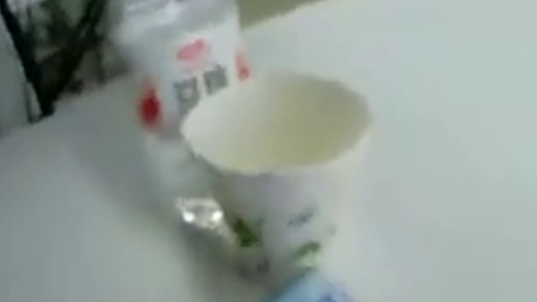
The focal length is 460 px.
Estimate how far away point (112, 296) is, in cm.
22.4
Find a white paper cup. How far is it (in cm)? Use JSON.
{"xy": [279, 140], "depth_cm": 17.5}
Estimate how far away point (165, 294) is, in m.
0.22
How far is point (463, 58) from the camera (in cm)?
36.0
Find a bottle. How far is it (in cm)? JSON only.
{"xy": [174, 18], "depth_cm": 17.7}
